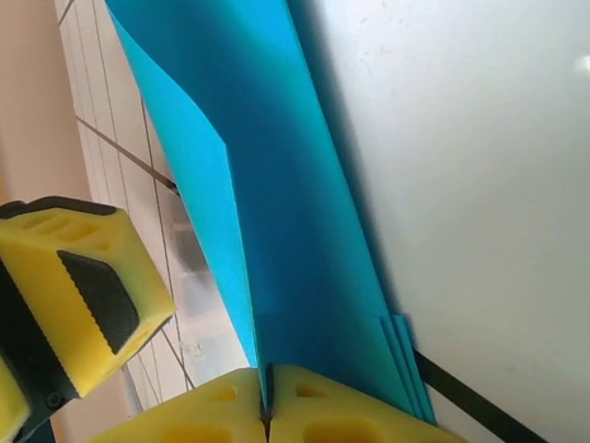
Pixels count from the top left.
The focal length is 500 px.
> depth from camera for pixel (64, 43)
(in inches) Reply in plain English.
Relative to the camera, pixel (64, 43) sits at a depth of 20.5 inches.
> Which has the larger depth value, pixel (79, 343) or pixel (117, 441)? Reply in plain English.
Between pixel (79, 343) and pixel (117, 441), the one lying at greater depth is pixel (79, 343).
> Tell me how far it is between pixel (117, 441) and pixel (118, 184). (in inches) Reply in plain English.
From pixel (117, 441) to pixel (118, 184) it is 11.4 inches.
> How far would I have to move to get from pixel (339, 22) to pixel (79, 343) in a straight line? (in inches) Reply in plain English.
As the crow flies, pixel (339, 22) to pixel (79, 343) is 4.4 inches.
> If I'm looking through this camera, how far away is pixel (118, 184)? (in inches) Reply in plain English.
The z-distance from the camera to pixel (118, 184) is 13.1 inches.
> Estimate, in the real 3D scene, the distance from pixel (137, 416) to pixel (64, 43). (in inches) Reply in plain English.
The distance of pixel (137, 416) from pixel (64, 43) is about 21.6 inches.
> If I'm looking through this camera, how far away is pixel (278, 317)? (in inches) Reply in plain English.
In this image, the depth of pixel (278, 317) is roughly 4.1 inches.
